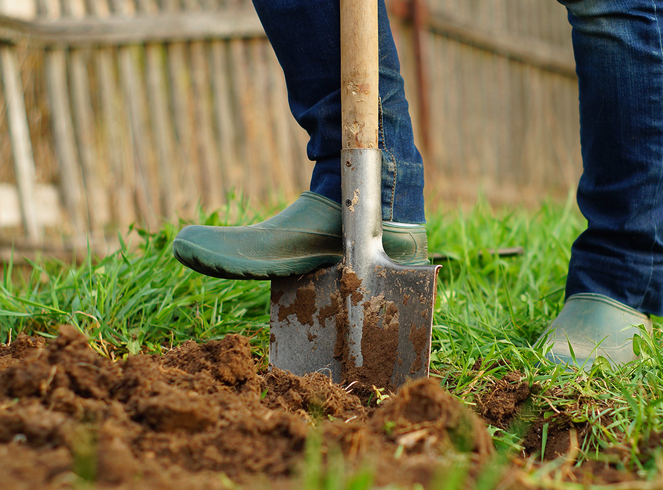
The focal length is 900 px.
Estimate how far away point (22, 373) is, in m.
0.799
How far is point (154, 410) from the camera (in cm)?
77.3
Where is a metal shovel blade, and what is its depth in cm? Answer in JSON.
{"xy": [357, 301], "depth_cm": 100.4}
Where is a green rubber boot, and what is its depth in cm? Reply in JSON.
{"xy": [288, 244], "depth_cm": 103.0}
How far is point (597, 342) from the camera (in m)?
1.030
